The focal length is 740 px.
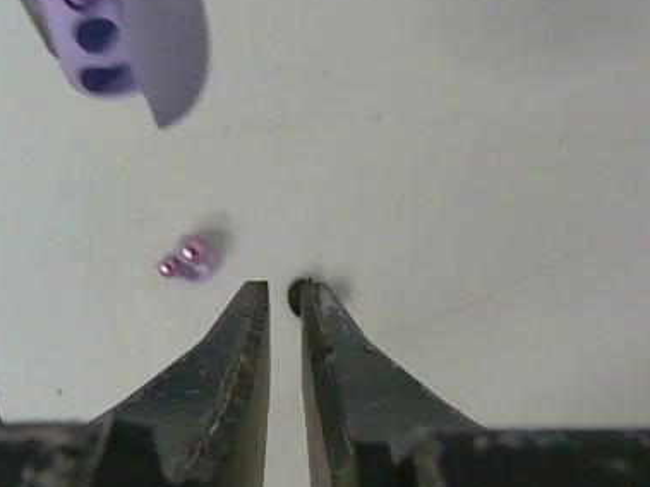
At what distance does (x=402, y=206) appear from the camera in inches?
16.58

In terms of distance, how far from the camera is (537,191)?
0.432 meters

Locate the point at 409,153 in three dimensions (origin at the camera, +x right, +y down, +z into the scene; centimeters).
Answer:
(4.7, -5.1, 41.9)

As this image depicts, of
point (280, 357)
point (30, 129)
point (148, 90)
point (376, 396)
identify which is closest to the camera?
point (376, 396)

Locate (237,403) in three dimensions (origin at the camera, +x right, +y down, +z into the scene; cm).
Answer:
(-1.0, 1.8, 8.6)

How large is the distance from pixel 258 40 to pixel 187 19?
226 mm

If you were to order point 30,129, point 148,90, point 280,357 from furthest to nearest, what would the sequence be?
point 280,357 > point 30,129 > point 148,90

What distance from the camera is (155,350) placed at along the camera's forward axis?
40.8cm

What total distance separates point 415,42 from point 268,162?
10.7cm

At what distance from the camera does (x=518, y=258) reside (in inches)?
17.11

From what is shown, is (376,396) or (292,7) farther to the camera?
(292,7)

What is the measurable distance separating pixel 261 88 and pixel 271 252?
0.091 meters

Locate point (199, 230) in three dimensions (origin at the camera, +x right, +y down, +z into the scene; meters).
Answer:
(-0.070, -0.007, 0.405)

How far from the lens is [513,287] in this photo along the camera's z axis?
17.16 inches

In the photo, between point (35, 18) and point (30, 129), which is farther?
point (30, 129)

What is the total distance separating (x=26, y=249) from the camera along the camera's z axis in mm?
392

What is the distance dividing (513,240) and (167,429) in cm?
37.9

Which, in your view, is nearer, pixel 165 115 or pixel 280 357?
pixel 165 115

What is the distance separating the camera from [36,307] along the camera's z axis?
39.6 cm

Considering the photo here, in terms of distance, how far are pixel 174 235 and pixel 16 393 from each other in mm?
122

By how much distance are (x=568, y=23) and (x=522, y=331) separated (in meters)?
0.180

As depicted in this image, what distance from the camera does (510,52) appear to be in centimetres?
42.2

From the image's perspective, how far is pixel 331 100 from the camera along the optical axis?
1.342ft
